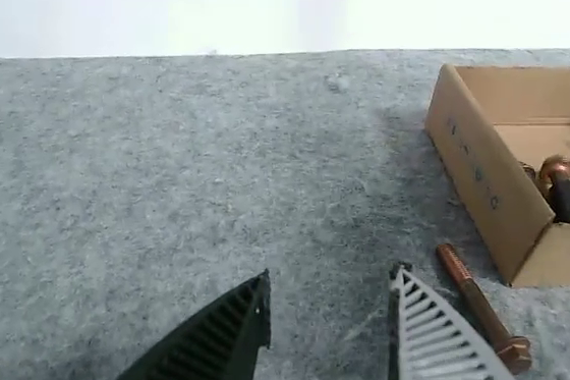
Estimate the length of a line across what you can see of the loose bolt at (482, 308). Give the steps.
Physical size ~ 7.5 cm
Edge pixels: (436, 249), (528, 367)
Apparent size = sqrt((528 - 436)**2 + (367 - 249)**2) = 150 px
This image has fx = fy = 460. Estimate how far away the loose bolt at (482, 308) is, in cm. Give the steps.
Distance from the camera = focal length * physical size / apparent size = 460 * 7.5 / 150 = 23.0 cm
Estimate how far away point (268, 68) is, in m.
0.43
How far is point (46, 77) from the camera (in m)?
0.41
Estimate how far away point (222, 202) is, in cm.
28.6
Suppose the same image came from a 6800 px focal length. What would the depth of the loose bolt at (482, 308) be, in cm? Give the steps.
Distance from the camera = focal length * physical size / apparent size = 6800 * 7.5 / 150 = 340.0 cm
